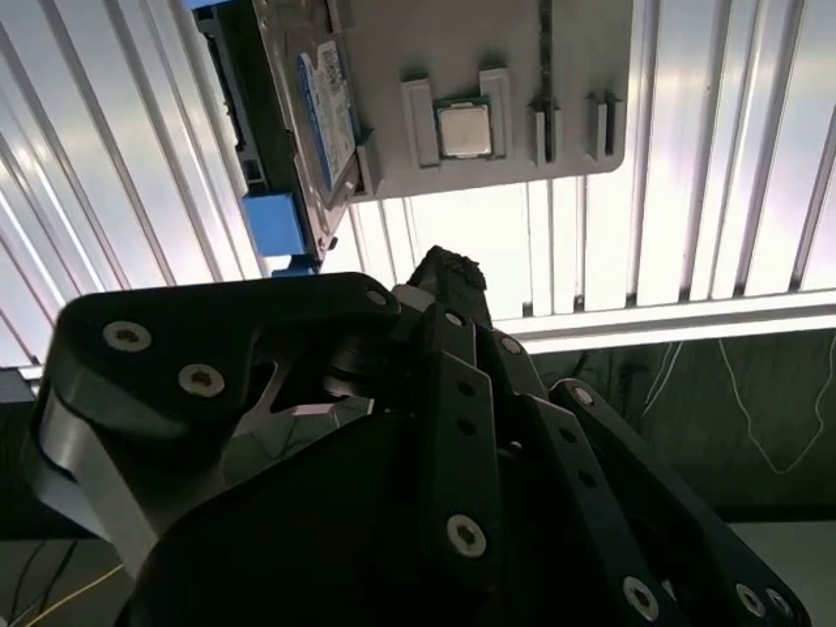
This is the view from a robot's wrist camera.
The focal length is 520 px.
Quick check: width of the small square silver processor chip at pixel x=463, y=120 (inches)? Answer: Looks like 1.2 in.
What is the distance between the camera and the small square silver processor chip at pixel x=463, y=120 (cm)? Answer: It's 32.1 cm away.
